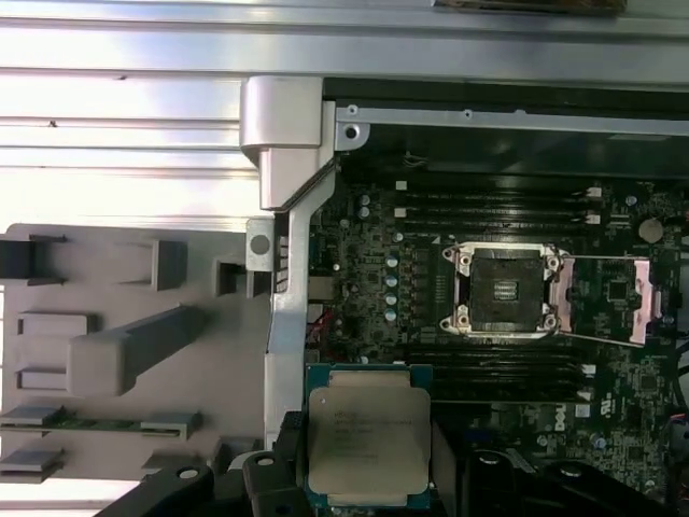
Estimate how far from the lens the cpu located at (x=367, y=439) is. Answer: Its depth is about 0.149m.
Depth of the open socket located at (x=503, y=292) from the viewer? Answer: 0.335m from the camera.
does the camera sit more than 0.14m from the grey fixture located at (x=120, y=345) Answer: Yes.
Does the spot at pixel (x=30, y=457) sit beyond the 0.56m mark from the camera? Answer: No.
